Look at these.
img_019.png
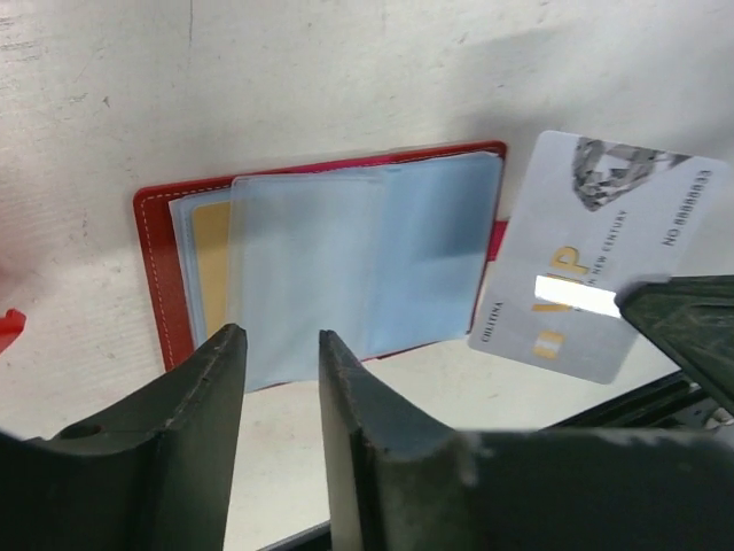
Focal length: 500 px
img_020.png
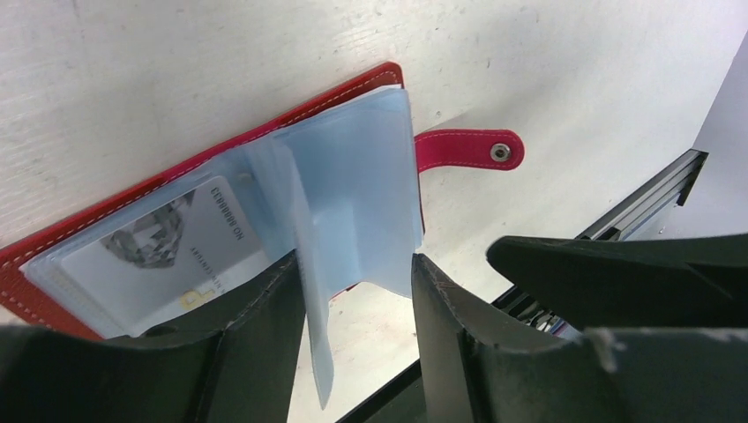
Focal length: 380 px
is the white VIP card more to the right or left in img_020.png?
Left.
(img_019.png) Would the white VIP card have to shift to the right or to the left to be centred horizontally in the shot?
Left.
